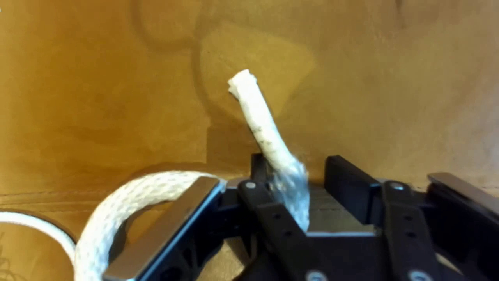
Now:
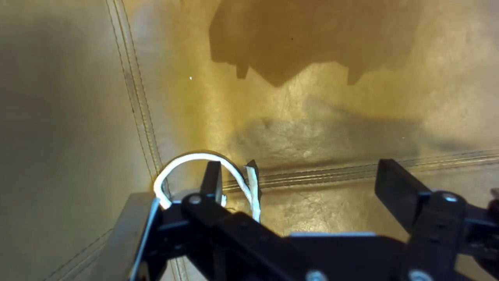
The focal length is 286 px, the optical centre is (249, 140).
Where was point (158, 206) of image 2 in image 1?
on the gripper
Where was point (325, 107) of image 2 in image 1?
[200, 79]
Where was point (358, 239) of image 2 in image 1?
on the gripper
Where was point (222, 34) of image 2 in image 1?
out of view
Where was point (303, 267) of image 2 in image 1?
on the gripper
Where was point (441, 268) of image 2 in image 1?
on the gripper
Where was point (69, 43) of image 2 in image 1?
out of view
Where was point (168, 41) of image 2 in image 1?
out of view
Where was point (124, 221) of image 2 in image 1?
on the gripper
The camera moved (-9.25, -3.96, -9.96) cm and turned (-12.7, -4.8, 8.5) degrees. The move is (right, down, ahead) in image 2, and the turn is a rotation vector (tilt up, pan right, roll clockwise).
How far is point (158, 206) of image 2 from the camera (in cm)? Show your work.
Same point in image 1: it moves with the camera, so can't triangulate
Depth ≈ 11.2 cm
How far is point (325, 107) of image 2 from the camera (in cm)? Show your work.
Same point in image 1: (200, 79)
Lens distortion: small
Without the rotation = (200, 79) rotated by (12.7, 4.8, -8.5) degrees = (208, 17)
Shift in x = 208 − 325 = -117 px
Pixels from centre = 208 − 249 = -41 px
Depth = (focal length × move right − pixels from centre × move ahead) ÷ shift = (286 × (-9.25) − (-41) × (-9.96)) ÷ (-117) = (-2645.5 − 408.36) ÷ (-117) = -3053.86 ÷ (-117) = 26.1 cm
